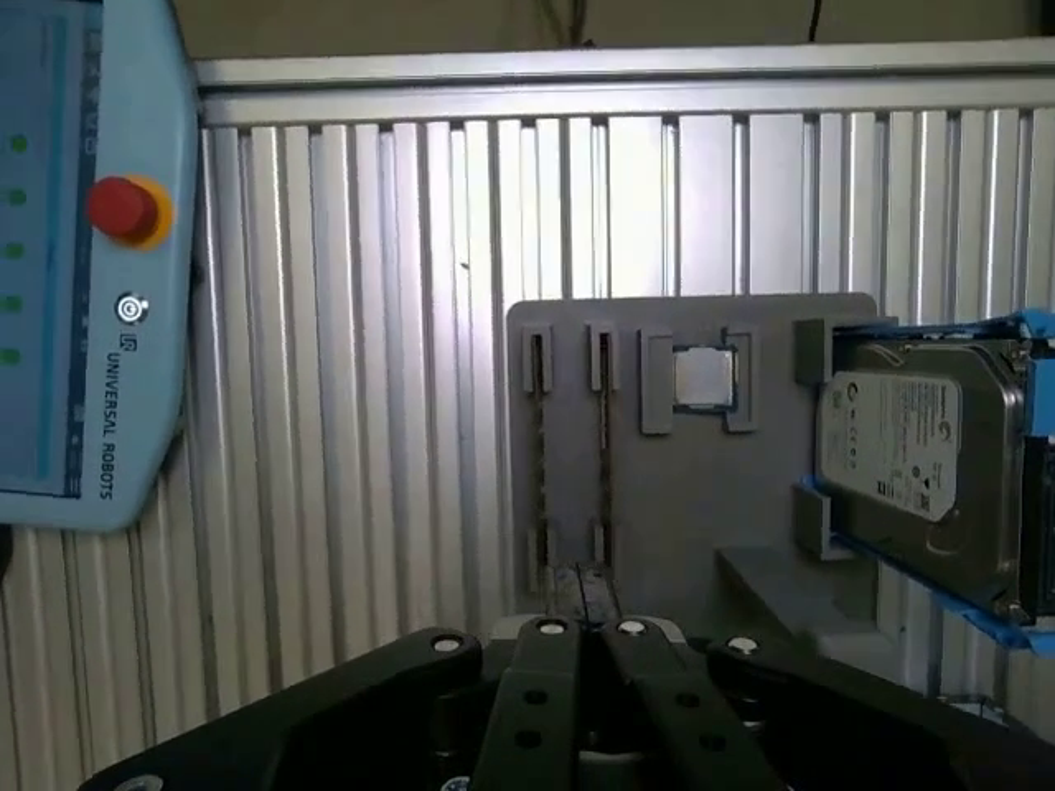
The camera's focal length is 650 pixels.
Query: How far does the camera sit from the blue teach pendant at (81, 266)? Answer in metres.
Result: Around 0.335 metres.
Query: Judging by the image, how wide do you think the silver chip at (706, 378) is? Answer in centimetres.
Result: Around 3.2 centimetres.
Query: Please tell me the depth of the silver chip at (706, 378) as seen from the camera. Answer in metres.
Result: Around 0.354 metres.
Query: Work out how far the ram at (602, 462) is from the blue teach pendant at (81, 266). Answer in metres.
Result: Around 0.294 metres.
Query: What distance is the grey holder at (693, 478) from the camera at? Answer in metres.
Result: Around 0.367 metres.
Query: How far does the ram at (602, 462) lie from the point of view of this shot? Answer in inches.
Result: Around 14.3 inches.
